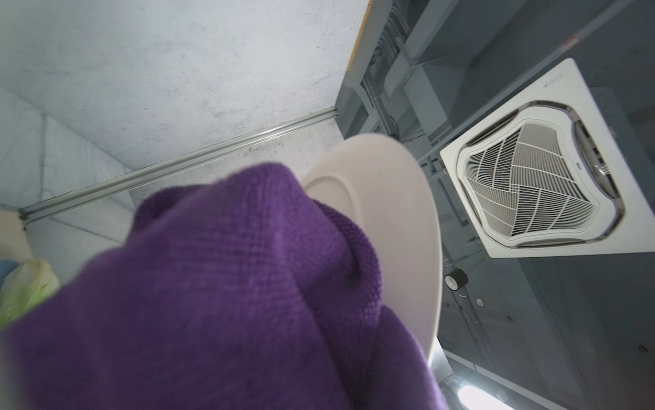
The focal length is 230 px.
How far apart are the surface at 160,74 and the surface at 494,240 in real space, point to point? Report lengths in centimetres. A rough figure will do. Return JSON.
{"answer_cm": 175}

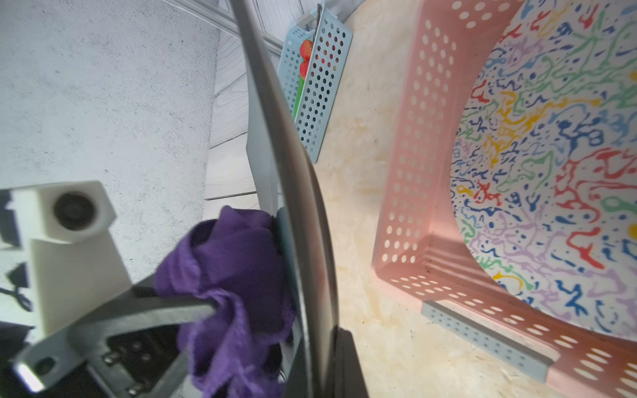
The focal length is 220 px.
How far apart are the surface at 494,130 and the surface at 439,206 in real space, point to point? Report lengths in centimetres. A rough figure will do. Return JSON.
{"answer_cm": 9}

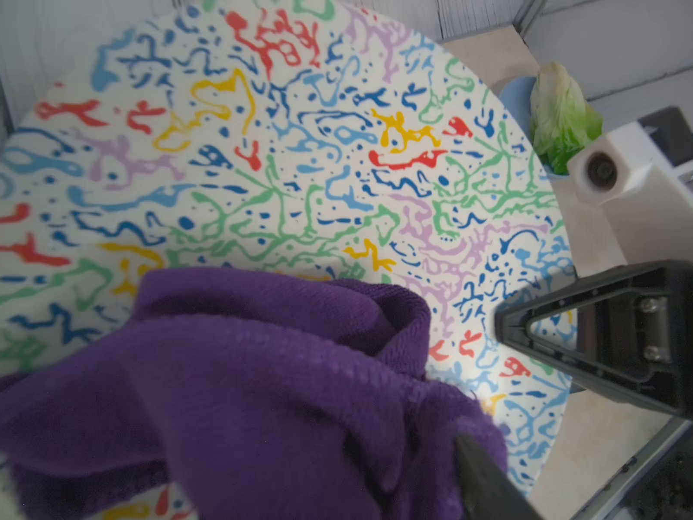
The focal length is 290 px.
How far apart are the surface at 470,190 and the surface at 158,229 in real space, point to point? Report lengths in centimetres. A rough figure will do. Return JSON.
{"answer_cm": 14}

